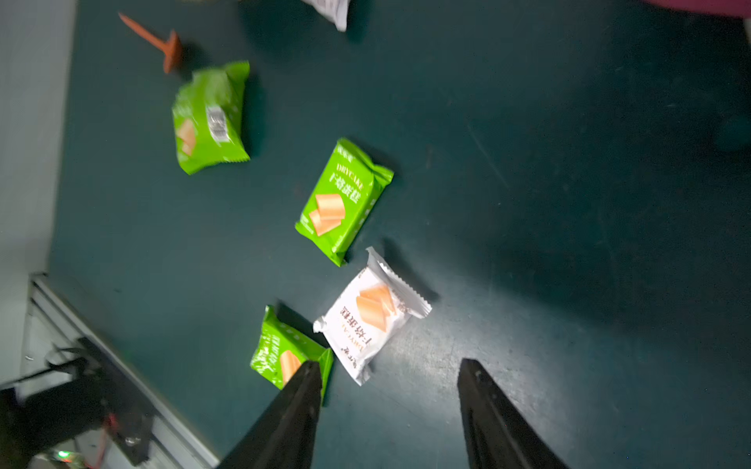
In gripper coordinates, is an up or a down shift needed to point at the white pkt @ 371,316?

Down

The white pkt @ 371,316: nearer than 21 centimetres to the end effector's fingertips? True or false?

True

